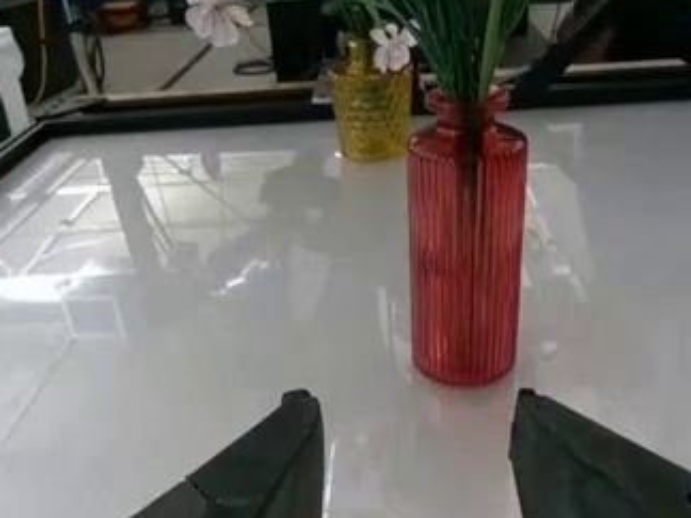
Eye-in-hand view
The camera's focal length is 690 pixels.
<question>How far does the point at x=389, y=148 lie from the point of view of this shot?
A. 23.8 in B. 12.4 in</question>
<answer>A.</answer>
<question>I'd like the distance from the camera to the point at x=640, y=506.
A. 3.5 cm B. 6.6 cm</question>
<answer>B.</answer>
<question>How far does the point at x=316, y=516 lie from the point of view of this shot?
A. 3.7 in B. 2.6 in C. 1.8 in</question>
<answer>A.</answer>
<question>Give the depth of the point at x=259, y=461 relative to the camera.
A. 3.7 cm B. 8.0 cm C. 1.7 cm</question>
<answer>B.</answer>
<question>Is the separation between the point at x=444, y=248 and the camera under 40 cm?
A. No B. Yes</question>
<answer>B.</answer>
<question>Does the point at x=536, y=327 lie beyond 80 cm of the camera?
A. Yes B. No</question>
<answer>B.</answer>
